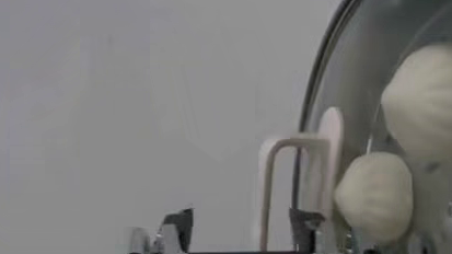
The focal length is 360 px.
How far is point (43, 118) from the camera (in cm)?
50.4
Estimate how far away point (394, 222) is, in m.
0.27
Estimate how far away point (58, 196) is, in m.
0.51
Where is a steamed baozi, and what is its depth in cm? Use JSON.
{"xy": [442, 94], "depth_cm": 21.3}
